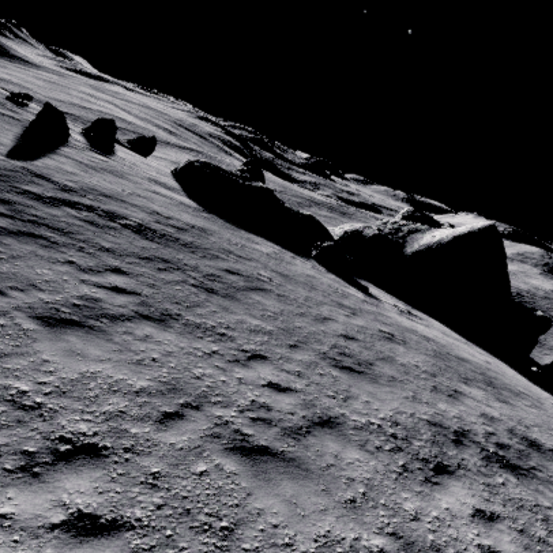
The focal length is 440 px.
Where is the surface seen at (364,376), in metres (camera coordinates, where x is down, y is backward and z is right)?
(2.35, -10.09, 2.11)

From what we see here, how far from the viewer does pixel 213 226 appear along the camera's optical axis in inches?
710

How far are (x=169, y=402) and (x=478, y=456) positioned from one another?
6183 millimetres

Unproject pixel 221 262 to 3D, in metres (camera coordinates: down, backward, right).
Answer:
(-0.45, -14.14, -1.64)

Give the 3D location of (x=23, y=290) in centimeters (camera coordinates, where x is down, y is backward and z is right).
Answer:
(26, -869, -451)

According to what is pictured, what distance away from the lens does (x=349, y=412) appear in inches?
331

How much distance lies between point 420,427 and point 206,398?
448cm

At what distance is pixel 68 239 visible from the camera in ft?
38.2

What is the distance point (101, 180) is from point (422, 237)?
17.9 m

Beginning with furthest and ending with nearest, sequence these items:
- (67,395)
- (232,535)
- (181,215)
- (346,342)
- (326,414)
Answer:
(181,215)
(346,342)
(326,414)
(67,395)
(232,535)

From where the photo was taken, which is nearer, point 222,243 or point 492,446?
point 492,446

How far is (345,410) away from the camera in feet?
27.6

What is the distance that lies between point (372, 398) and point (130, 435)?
5.07 m

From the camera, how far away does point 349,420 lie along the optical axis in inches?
320

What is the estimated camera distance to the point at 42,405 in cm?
618

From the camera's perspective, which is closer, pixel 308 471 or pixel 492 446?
pixel 308 471

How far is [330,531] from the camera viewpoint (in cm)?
557

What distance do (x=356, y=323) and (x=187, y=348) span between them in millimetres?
6381

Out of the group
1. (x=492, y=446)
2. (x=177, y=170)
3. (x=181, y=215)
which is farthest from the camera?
(x=177, y=170)

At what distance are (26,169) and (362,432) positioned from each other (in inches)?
553

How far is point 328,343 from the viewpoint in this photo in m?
11.2

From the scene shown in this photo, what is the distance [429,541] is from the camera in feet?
19.4

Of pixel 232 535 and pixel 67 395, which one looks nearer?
pixel 232 535
